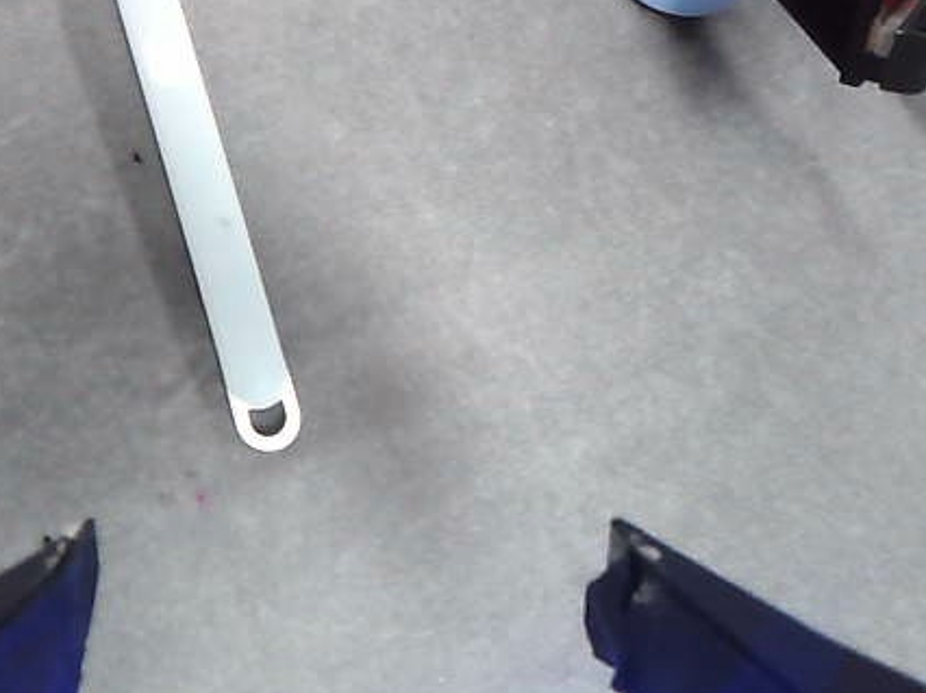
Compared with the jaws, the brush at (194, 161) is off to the left.
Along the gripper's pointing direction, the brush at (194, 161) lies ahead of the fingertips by 7.2in.
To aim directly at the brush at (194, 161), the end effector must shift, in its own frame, up.
